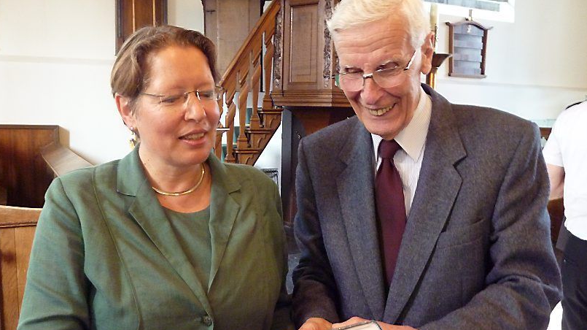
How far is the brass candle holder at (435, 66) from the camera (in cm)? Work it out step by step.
Endpoints: (444, 53), (427, 84)
Physical size: about 37.3 cm
Apparent size = sqrt((444 - 427)^2 + (84 - 53)^2) = 35 px
Focal length: about 500 px
Distance from the camera = focal length * physical size / apparent size = 500 * 37.3 / 35 = 532.9 cm
